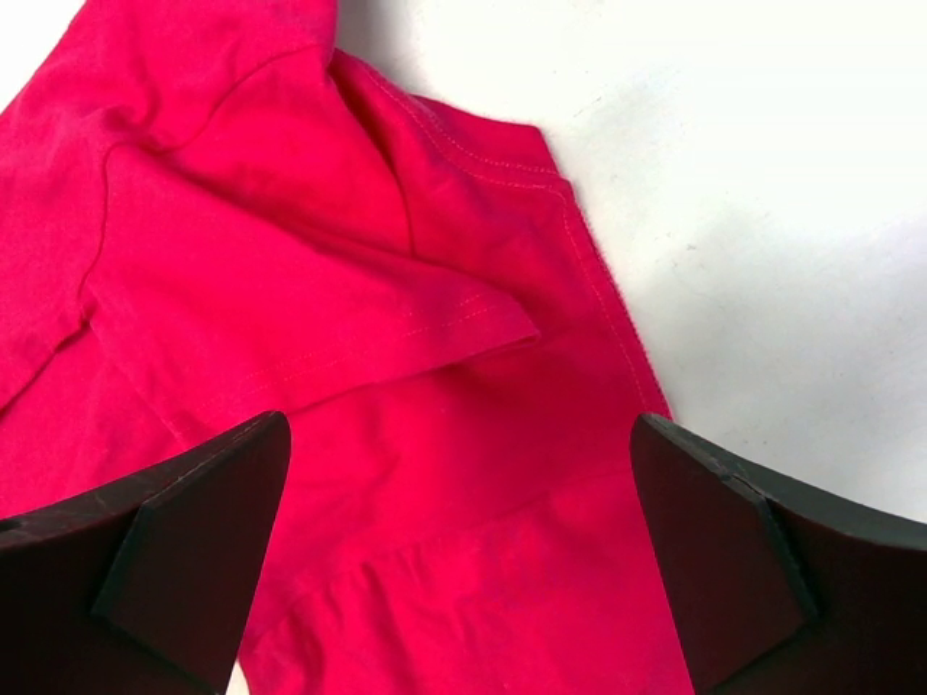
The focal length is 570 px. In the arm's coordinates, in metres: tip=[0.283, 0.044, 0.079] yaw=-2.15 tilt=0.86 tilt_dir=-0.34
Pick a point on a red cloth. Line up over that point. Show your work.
Red cloth: at (246, 228)
Going straight down, the gripper lands at: (505, 385)
Gap right in the image ≈ -0.102 m
Gap up in the image ≈ 0.063 m
Image right, in the arm's axes = (cos(yaw), sin(yaw)) = (cos(-2.15), sin(-2.15)) = (-0.547, -0.837)
Image up, in the arm's axes = (-sin(yaw), cos(yaw)) = (0.837, -0.547)
Move = gap right * image right + gap up * image up = -0.102 * (-0.547, -0.837) + 0.063 * (0.837, -0.547) = (0.109, 0.051) m
Target = tip + move = (0.283, 0.044) + (0.109, 0.051) = (0.392, 0.095) m
Length of the move = sqrt(0.109^2 + 0.051^2) = 0.120 m
Lined up to begin with (within 0.02 m)? 0.120 >= 0.02, so no
